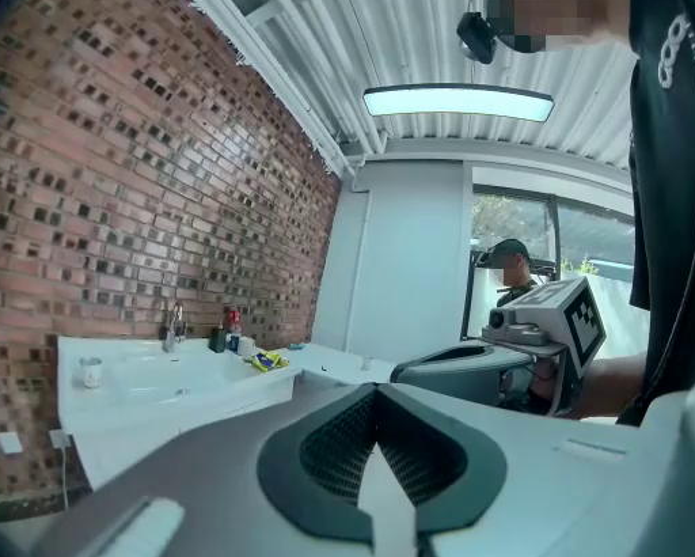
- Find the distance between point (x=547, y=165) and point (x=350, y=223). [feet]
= 7.2
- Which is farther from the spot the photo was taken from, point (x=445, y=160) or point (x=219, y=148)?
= point (x=445, y=160)
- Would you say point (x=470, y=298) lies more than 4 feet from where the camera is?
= Yes
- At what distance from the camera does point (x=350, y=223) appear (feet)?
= 7.0
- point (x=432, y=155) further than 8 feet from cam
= No
